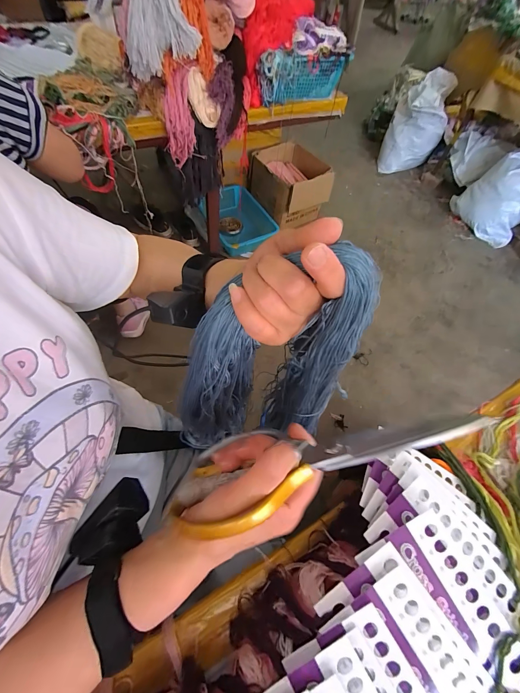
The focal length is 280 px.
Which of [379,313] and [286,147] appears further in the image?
[286,147]

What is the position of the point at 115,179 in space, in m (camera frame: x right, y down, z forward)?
(-0.439, -0.513, 0.802)

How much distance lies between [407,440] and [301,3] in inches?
50.06

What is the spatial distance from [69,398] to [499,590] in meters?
0.415

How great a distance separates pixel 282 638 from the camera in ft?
0.869

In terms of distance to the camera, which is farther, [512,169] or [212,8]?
[512,169]

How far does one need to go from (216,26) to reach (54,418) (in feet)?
3.528

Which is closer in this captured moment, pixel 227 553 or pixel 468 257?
pixel 227 553

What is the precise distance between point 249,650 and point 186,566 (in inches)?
5.66

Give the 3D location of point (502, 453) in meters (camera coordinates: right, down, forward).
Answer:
(0.329, 0.143, 0.410)

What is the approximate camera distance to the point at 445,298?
138.6 cm

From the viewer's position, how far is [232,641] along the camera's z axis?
0.962 ft

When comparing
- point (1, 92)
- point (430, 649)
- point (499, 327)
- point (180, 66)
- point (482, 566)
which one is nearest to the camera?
point (430, 649)

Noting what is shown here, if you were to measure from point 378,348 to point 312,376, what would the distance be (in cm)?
107.6

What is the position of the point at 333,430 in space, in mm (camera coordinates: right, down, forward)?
(274, 311, 1102)

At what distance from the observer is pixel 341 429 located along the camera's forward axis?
42.69 inches

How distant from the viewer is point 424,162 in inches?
78.45

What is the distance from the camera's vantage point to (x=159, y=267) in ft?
0.990

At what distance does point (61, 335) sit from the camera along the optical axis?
201 millimetres

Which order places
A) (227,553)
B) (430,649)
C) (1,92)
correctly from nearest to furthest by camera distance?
(227,553) < (430,649) < (1,92)

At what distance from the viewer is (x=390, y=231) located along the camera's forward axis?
1.645m

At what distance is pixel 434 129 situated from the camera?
173.3 centimetres

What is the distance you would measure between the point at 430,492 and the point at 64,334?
0.366 meters
